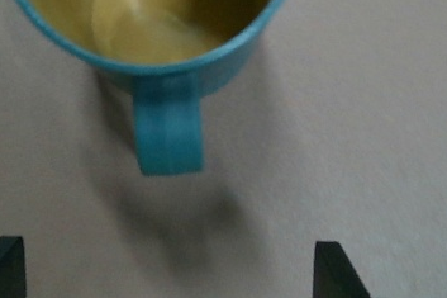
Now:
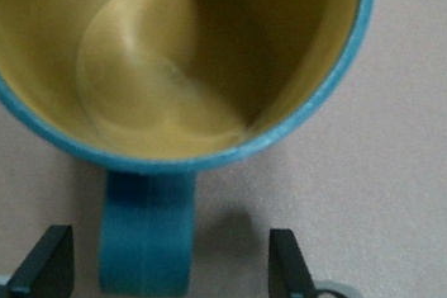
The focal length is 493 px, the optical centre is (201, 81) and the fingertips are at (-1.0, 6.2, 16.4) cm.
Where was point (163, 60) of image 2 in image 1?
[164, 12]
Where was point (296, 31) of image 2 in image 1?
out of view
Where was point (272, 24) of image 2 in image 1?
out of view
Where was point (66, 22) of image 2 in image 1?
out of view
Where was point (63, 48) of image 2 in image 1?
[81, 12]
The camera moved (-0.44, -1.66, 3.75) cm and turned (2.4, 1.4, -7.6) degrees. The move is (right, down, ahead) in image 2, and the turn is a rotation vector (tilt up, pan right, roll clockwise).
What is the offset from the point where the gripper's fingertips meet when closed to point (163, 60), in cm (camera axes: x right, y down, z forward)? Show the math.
Match in image 1: (164, 12)
Lens distortion: small
With the camera's turn undone = (164, 12) rotated by (-2.4, -1.4, 7.6) degrees = (160, 28)
Parallax in y = 28 - 60 = -32 px
Pixels from centre = 28 - 81 = -53 px
Depth = (focal length * move down - pixels from centre * move ahead) / parallax = (493 * (-1.66) - (-53) * 3.75) / (-32) = (-818.38 - (-198.75)) / (-32) = -619.63 / (-32) = 19.4 cm
Right of the camera = (x - centre x) * depth / focal length = (163 - 201) * 19.4 / 493 = -1.5 cm
Down from the camera = (y - centre y) * depth / focal length = (60 - 81) * 19.4 / 493 = -0.8 cm
Offset = (right, down, depth) - fingertips = (-1.5, -0.8, 19.4) - (-1.0, 6.2, 16.4) = (-0.5, -7.0, 3.0) cm
Between the fingers? no
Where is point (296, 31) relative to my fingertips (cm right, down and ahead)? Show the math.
Match in image 1: out of view, so can't triangulate
Depth by eye ≈ 15.2 cm
Right of the camera = (x - centre x) * depth / focal length = (296 - 201) * 15.2 / 493 = 2.9 cm
Down from the camera = (y - centre y) * depth / focal length = (31 - 81) * 15.2 / 493 = -1.5 cm
Offset = (right, down, depth) - fingertips = (2.9, -1.5, 15.2) - (-1.0, 6.2, 16.4) = (3.9, -7.7, -1.2) cm
Between the fingers? no
